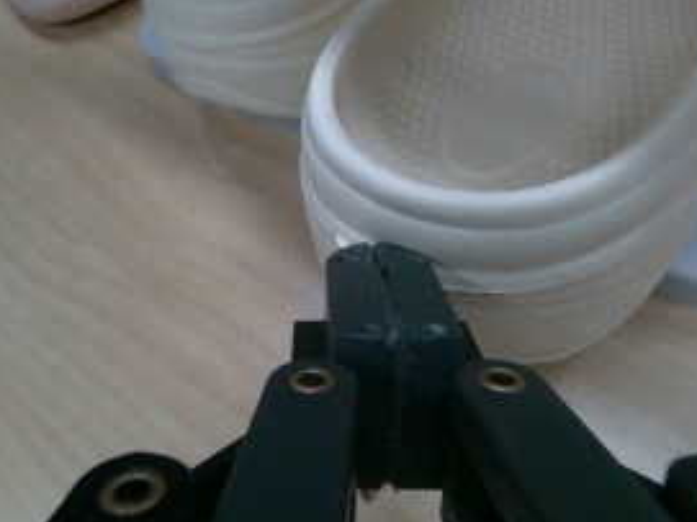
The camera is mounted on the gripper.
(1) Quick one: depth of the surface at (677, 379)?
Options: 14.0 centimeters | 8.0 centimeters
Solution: 14.0 centimeters
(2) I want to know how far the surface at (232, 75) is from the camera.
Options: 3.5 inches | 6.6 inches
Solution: 6.6 inches
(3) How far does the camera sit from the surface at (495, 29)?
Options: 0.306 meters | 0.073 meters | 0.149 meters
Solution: 0.149 meters
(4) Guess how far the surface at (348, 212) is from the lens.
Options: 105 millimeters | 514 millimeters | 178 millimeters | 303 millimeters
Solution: 105 millimeters
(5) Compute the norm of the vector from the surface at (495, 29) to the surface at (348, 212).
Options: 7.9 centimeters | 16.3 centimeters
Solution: 7.9 centimeters
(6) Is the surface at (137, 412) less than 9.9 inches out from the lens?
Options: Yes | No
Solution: Yes
